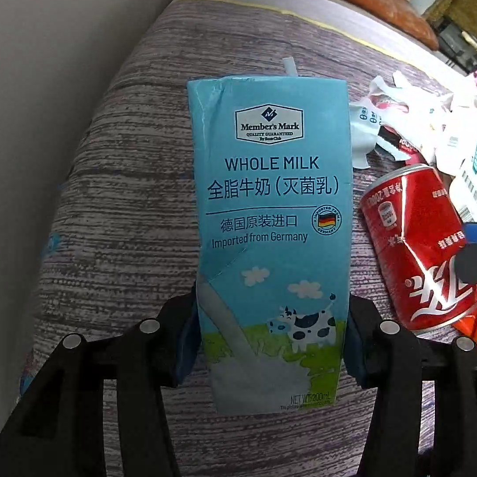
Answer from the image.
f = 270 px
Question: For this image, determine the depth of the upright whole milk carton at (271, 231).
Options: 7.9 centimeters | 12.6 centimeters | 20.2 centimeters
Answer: 7.9 centimeters

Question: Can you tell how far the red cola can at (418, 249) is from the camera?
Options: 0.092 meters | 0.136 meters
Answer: 0.136 meters

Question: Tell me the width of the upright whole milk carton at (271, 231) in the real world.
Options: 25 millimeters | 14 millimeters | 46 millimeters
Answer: 46 millimeters

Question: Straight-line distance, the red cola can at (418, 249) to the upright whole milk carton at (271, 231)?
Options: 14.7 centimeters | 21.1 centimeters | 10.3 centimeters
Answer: 10.3 centimeters

